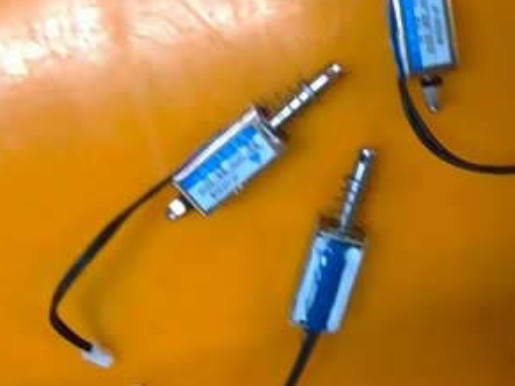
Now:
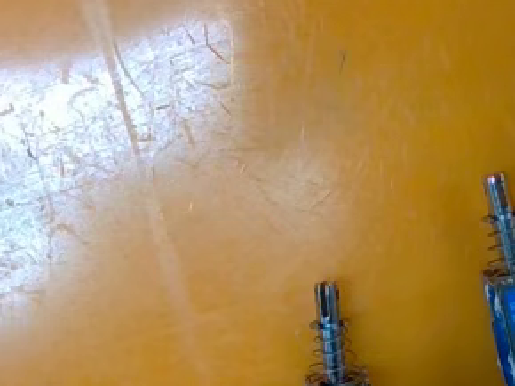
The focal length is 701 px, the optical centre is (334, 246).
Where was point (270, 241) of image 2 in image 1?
out of view
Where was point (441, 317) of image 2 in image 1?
[344, 5]
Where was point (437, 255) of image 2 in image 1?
out of view
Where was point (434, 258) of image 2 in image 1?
out of view
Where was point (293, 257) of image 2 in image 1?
out of view
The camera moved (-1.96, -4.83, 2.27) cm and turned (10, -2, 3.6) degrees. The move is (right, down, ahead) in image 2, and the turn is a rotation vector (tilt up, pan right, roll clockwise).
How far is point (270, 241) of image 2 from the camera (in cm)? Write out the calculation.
Same point in image 1: out of view, so can't triangulate
Estimated depth ≈ 16.8 cm
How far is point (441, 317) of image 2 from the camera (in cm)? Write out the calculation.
Same point in image 1: (344, 5)
Lens distortion: small
Corrected for the turn = (344, 5) rotated by (-10, 2, -3.6) degrees = (357, 134)
Parallax in y = 134 − 317 = -183 px
Pixels from centre = 134 − 246 = -112 px
Depth = (focal length × move down − pixels from centre × move ahead) ÷ parallax = (701 × (-4.83) − (-112) × 2.27) ÷ (-183) = (-3385.83 − (-254.24)) ÷ (-183) = -3131.59 ÷ (-183) = 17.1 cm
